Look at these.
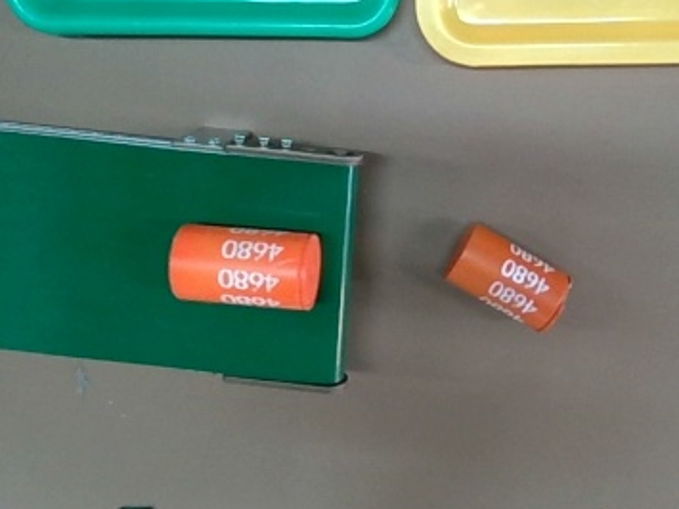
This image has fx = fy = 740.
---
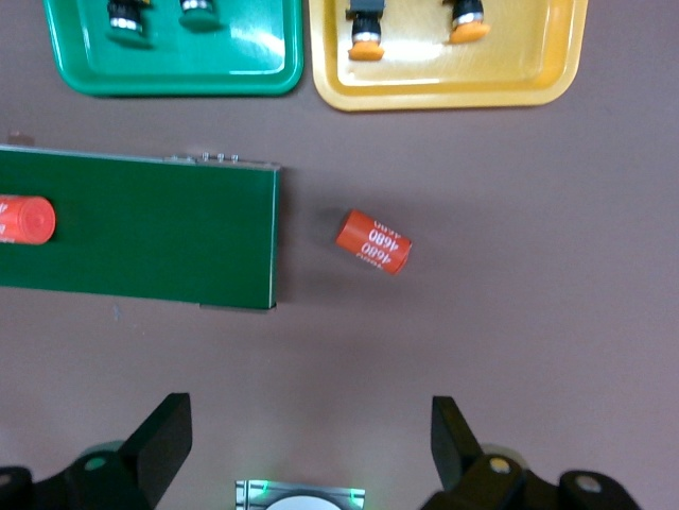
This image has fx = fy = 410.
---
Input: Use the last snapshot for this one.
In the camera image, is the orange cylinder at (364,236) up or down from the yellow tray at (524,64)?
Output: Down.
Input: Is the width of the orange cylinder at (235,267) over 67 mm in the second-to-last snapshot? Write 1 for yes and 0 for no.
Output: 0
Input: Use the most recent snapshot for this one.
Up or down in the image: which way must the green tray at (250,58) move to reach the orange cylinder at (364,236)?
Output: Down.
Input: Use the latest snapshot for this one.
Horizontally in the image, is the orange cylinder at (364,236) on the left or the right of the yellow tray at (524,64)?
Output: Left.
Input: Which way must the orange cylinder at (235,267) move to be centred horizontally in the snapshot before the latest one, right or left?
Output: Right.
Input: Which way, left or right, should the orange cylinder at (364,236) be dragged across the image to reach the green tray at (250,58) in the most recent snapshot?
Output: Left.
